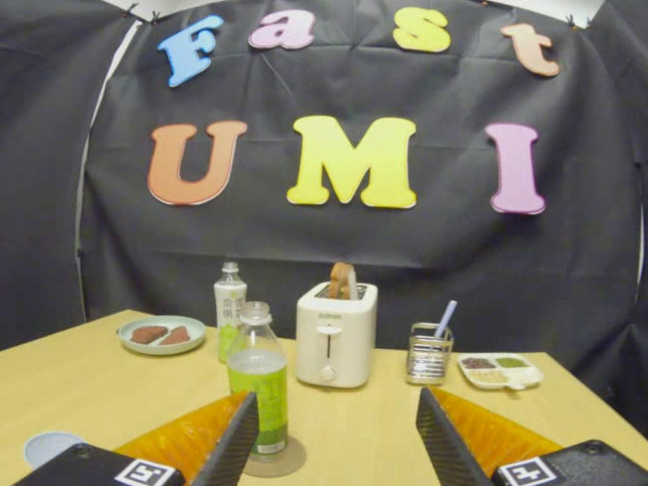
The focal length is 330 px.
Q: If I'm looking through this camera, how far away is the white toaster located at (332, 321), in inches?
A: around 20.1 inches
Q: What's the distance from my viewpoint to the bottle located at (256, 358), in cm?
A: around 28.8 centimetres
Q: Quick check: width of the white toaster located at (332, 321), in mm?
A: around 130 millimetres
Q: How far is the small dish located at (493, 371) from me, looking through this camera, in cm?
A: around 52.4 centimetres
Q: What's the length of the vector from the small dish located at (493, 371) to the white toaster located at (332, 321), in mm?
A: around 322 millimetres
